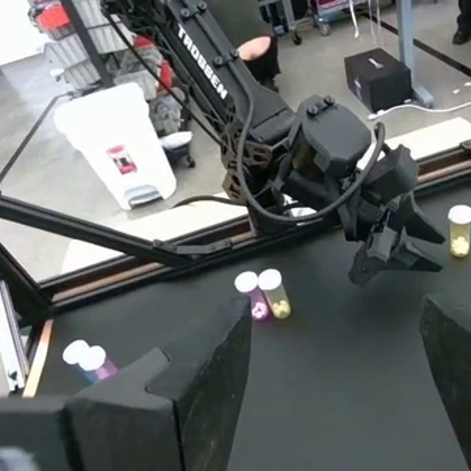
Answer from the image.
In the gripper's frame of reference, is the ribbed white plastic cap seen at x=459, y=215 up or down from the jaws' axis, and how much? The gripper's vertical error to the ribbed white plastic cap seen at x=459, y=215, expressed in its own frame, is 0.093 m down.
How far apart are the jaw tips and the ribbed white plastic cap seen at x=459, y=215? Around 0.425 m to the ribbed white plastic cap seen at x=459, y=215.
